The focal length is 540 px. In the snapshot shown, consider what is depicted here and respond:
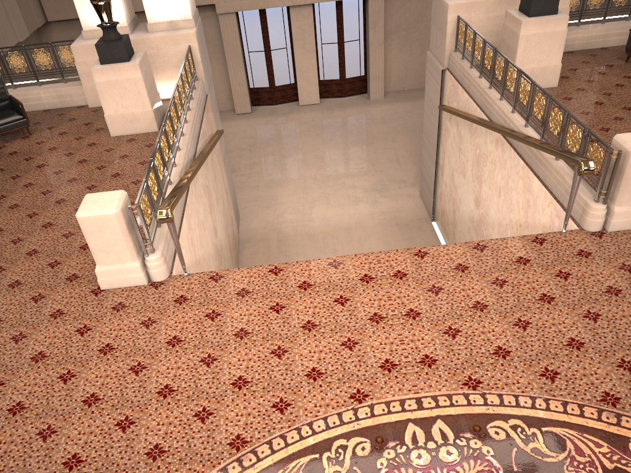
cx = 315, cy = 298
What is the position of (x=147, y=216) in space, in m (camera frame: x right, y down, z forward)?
(-1.57, -0.77, 5.08)

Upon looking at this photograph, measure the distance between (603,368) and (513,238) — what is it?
170 cm

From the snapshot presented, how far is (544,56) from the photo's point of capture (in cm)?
775

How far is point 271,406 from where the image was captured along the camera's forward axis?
3934 millimetres

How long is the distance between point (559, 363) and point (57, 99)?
873cm

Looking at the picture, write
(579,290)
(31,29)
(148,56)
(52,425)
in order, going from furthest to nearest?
(31,29) → (148,56) → (579,290) → (52,425)

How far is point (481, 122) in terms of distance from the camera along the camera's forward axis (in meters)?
7.01

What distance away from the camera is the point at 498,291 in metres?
4.68

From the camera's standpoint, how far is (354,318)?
4.58 metres

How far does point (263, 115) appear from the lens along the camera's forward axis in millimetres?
15907

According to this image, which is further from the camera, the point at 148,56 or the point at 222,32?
the point at 222,32

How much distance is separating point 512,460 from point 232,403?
1955 millimetres

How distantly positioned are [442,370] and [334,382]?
81cm

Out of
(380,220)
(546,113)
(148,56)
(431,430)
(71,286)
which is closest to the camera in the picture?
(431,430)

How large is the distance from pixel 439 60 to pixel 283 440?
7840 millimetres

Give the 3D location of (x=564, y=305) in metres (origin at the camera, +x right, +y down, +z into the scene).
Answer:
(2.05, 0.06, 4.48)

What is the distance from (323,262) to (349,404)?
1.72 metres

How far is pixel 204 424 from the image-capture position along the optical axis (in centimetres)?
386

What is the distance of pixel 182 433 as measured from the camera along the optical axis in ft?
12.5

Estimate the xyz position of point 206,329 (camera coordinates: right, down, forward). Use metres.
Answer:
(-0.93, 0.26, 4.62)

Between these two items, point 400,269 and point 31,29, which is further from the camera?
point 31,29

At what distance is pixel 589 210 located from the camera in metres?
5.15

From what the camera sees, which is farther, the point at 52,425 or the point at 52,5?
the point at 52,5
